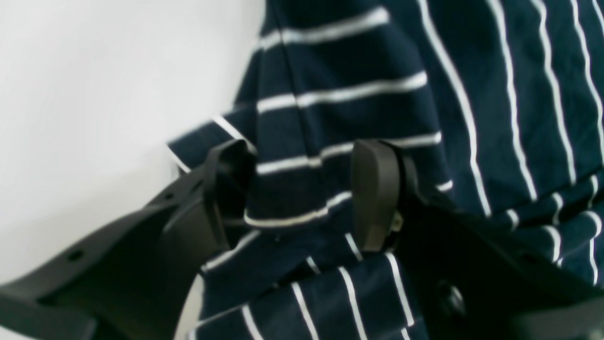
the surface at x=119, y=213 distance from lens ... 13.7 cm.
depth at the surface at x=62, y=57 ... 11.5 cm.
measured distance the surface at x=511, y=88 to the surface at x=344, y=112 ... 9.4 cm.
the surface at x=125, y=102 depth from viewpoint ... 12.2 cm.
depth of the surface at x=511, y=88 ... 13.4 cm.
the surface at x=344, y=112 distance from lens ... 11.9 cm.
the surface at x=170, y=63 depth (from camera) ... 11.8 cm.
